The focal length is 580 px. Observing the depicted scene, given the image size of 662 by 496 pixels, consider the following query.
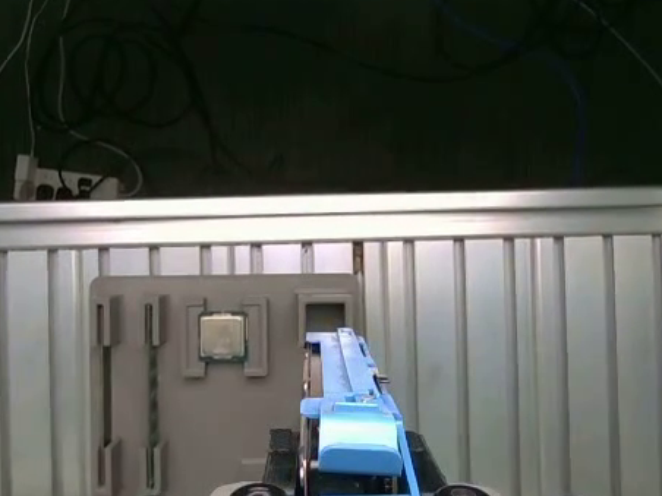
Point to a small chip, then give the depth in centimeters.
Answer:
(224, 337), 43.2 centimeters

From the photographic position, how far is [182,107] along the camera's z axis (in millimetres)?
1274

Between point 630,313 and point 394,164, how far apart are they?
2.847ft

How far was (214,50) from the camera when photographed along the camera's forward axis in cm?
127.4

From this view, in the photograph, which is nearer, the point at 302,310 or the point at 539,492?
the point at 302,310

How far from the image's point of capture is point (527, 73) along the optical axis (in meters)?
1.315

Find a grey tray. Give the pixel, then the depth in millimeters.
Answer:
(173,458), 442 millimeters

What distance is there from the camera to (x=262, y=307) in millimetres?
437

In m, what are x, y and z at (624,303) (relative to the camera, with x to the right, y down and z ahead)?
(0.235, 0.044, 0.470)

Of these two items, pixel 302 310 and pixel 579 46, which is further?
pixel 579 46

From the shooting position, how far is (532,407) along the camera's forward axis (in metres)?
0.466

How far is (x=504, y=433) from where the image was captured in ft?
1.526

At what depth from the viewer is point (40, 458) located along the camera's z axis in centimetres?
44.7

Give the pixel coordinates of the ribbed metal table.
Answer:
(576, 356)

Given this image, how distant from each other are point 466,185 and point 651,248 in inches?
33.58

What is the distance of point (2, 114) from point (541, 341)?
4.151ft

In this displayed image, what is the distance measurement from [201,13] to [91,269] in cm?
99.2

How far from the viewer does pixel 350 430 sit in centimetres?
13.3

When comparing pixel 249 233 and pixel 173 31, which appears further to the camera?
pixel 173 31

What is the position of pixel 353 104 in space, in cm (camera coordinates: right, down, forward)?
(5.0, -32.2, 129.1)
